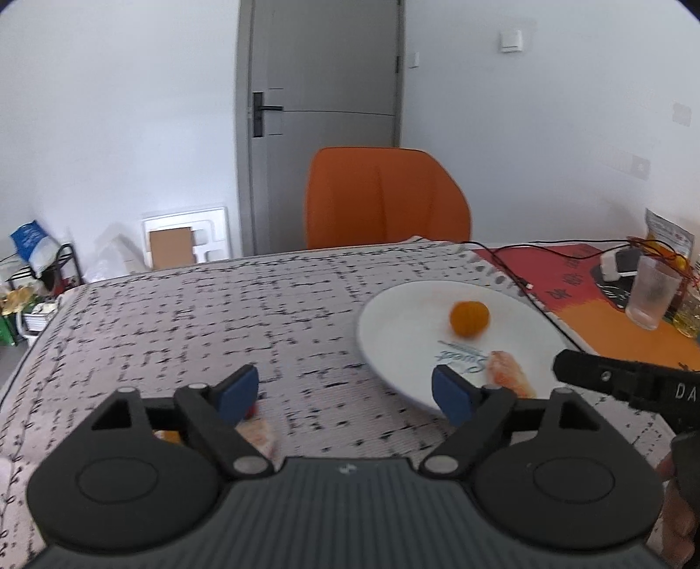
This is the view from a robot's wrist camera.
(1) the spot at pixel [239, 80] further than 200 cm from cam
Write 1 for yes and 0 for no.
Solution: 0
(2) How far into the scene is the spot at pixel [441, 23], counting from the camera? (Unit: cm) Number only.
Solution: 106.1
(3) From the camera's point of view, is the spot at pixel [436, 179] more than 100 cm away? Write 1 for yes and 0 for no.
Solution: 0
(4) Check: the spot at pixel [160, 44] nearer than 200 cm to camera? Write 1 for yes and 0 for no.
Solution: 1
